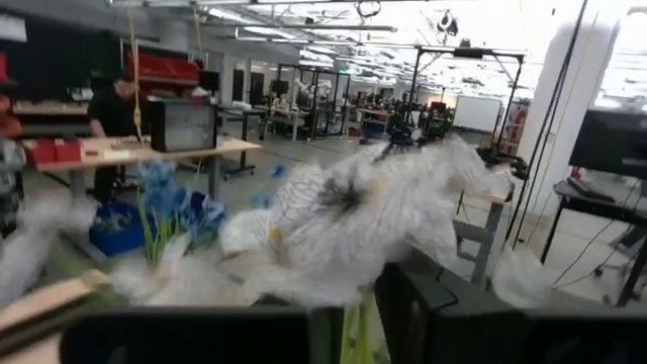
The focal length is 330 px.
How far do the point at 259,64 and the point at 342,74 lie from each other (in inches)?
52.18

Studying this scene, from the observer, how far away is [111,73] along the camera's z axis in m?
4.381

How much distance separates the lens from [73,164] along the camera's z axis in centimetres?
198.4

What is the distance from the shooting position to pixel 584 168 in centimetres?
201.5

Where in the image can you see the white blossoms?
(354, 216)

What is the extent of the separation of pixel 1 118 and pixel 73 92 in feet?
9.398

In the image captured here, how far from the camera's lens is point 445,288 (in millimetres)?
65

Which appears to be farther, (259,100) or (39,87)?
(259,100)

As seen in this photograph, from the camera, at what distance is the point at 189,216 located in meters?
0.385

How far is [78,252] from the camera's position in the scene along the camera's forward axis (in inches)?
93.73

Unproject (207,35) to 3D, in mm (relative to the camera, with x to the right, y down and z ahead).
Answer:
(-1809, -2295, 5025)

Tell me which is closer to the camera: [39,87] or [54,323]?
[54,323]

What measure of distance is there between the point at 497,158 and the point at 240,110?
3.305 metres

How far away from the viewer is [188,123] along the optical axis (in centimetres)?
266.1

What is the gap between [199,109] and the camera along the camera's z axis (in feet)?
8.884

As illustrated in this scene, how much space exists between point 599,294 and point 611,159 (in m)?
1.273

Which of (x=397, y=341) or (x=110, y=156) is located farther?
(x=110, y=156)

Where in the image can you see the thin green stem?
(354, 342)

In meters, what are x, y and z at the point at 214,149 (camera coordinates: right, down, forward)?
(-0.968, -0.310, 2.875)
